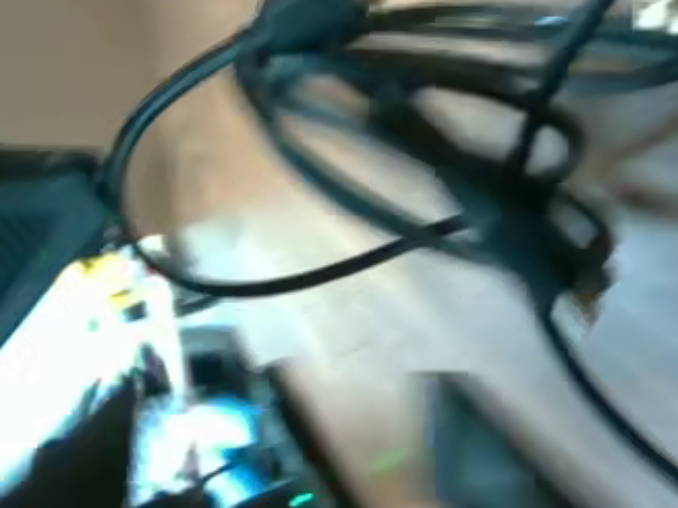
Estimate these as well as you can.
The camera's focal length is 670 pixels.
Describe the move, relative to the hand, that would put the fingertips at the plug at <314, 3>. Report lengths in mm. 4 mm to the right, then 39 mm up, then 83 mm forward
